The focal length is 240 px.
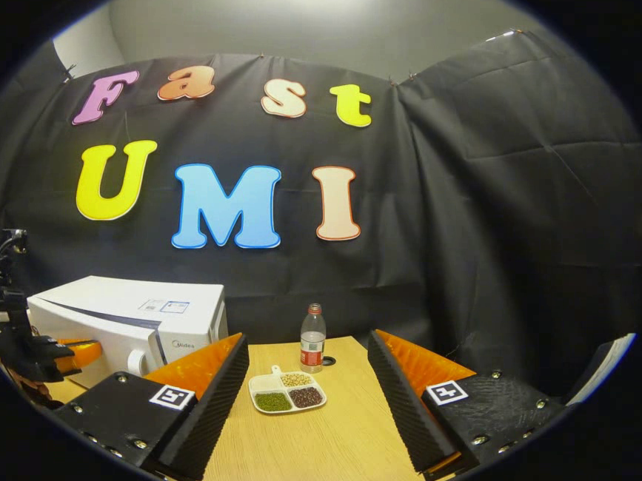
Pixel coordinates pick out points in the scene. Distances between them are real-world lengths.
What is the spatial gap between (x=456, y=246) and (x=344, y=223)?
41.3 centimetres

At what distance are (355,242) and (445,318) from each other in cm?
46.9

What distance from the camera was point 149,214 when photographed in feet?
1.94

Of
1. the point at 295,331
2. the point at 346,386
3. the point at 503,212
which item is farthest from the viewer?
the point at 295,331

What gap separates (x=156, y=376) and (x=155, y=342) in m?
0.26

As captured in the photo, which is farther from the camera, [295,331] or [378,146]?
[378,146]

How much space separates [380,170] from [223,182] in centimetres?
60.7

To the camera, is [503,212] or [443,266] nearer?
[503,212]

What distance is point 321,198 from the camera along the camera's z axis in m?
0.81

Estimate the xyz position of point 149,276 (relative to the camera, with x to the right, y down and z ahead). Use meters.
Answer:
(-0.525, 0.130, 0.587)

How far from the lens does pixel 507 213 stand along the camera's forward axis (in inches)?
21.62

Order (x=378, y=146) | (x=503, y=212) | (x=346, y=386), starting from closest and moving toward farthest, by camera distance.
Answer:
(x=346, y=386), (x=503, y=212), (x=378, y=146)

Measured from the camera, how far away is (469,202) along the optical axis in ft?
2.25

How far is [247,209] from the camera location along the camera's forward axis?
28.30 inches

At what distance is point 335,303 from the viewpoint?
802mm

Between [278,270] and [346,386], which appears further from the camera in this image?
[278,270]

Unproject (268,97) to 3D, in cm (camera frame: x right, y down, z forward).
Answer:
(-19.6, -64.0, 75.8)

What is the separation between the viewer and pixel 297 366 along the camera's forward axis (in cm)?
55.0

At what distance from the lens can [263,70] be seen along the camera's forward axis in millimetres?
756

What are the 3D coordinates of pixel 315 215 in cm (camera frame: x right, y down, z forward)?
(-2.0, -9.6, 80.0)

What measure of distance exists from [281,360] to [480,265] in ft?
2.27

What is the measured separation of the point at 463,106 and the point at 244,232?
3.120ft

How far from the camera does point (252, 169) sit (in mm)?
728
